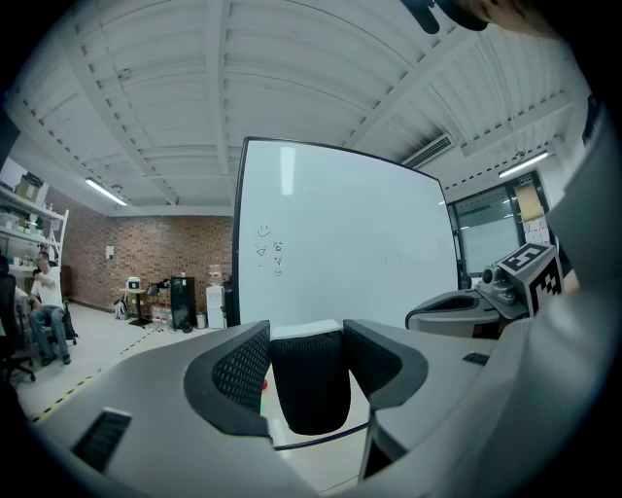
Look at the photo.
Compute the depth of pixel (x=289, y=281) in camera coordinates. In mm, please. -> About 440 millimetres.
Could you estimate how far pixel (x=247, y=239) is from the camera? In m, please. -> Maybe 0.429 metres.
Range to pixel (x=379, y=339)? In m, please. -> Roughly 0.061 metres from the viewpoint.
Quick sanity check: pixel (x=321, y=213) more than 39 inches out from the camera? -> No.
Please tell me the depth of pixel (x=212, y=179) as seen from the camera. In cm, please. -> Estimated at 241.2 centimetres.
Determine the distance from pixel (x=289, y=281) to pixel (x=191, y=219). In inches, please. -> About 147.7 inches apart.
